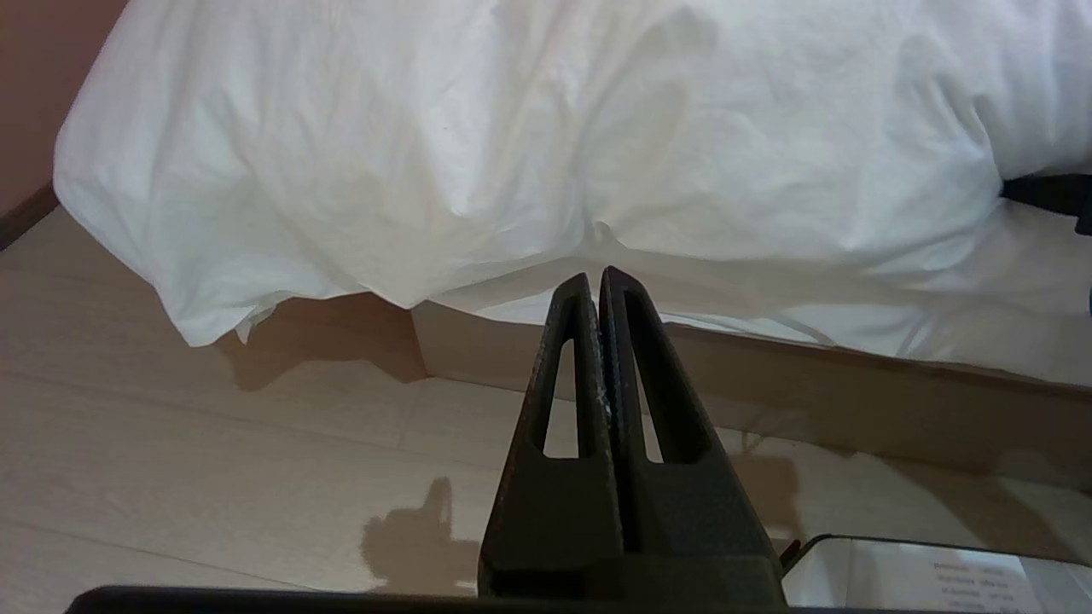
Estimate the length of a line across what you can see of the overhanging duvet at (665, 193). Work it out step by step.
Real span ≈ 74.1 cm
Opposite edges: (58, 193), (999, 193)
Span in pixels = 999 − 58 = 941 px
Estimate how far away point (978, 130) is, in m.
0.345
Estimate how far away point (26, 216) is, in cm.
104.1
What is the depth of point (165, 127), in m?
0.447
